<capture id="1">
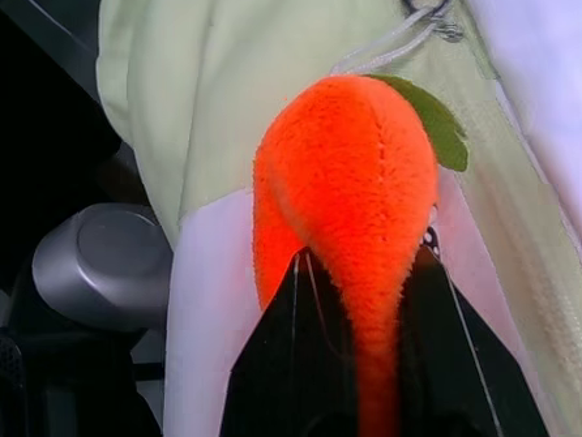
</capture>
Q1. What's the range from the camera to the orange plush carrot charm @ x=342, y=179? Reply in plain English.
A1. That's 3.1 in.

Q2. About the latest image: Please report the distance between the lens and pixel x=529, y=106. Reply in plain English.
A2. Approximately 4.7 in.

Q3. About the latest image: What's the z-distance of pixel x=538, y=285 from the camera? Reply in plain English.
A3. That's 4.1 in.

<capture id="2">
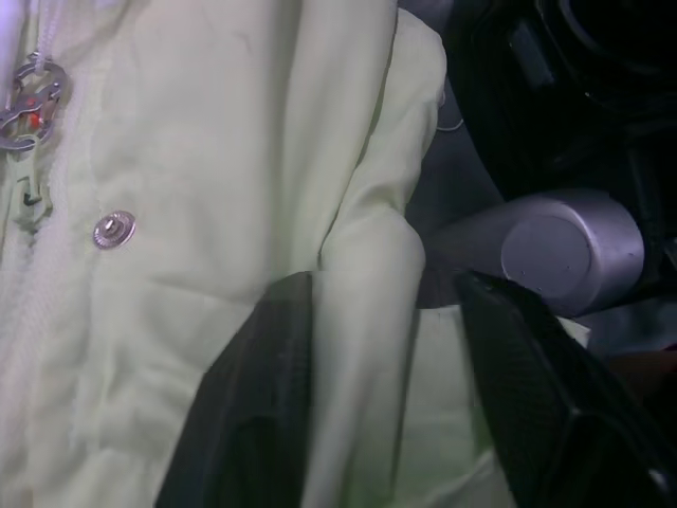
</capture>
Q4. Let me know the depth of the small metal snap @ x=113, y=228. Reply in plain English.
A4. Somewhere near 4.0 in.

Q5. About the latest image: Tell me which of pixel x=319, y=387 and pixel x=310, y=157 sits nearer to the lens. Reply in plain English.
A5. That's pixel x=319, y=387.

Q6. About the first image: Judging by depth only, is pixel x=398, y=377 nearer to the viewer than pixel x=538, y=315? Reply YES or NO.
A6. YES.

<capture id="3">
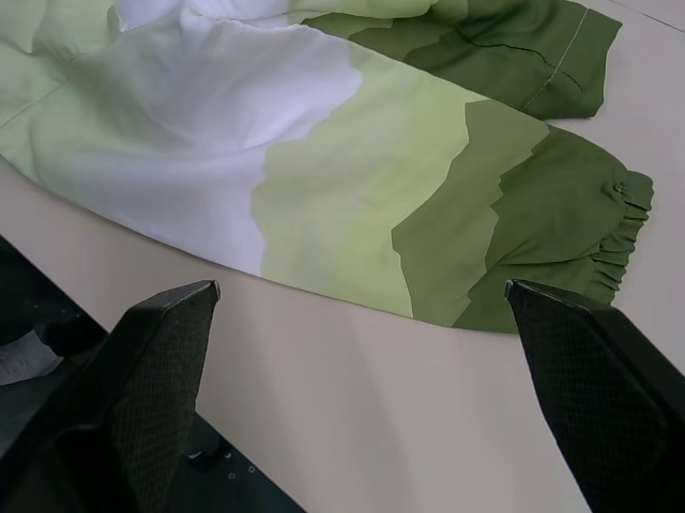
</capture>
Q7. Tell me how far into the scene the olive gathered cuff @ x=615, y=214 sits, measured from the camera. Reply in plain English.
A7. 9.2 in, roughly.

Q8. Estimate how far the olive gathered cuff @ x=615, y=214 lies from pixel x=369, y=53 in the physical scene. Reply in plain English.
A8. Somewhere around 6.5 in.

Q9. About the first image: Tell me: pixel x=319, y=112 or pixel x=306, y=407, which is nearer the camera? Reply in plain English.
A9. Pixel x=306, y=407, by the look of it.

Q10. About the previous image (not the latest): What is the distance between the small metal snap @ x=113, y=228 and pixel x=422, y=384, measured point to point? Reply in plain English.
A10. Best guess: 3.2 in.

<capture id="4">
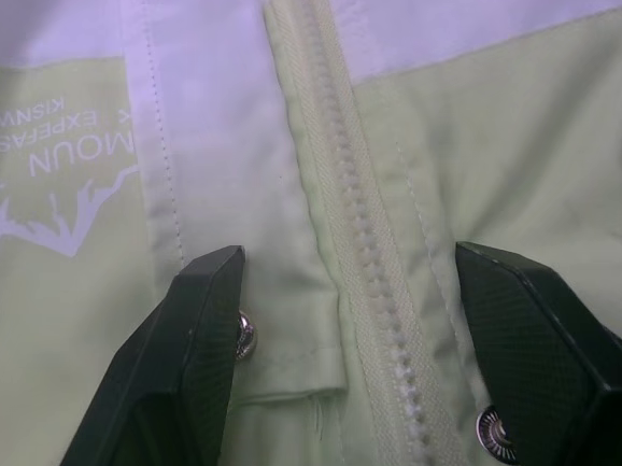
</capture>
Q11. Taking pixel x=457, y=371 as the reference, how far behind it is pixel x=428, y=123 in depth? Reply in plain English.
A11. Looks like 0.9 in.

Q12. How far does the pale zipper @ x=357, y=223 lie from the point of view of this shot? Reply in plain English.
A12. Its depth is about 4.0 in.

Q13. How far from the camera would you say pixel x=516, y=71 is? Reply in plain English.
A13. Approximately 4.5 in.

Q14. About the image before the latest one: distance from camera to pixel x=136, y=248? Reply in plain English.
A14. 9.5 in from the camera.

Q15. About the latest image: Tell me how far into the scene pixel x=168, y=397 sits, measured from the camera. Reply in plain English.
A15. Somewhere near 2.3 in.

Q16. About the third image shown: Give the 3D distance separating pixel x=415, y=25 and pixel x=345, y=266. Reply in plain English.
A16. About 6.9 in apart.

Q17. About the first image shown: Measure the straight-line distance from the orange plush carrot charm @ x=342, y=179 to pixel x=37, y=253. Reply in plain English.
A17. Best guess: 12.7 in.

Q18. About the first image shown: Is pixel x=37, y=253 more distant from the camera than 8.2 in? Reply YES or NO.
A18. YES.

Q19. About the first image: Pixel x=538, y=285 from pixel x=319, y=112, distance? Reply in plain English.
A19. About 2.3 in.

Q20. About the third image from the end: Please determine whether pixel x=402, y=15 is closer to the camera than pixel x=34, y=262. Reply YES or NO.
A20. NO.

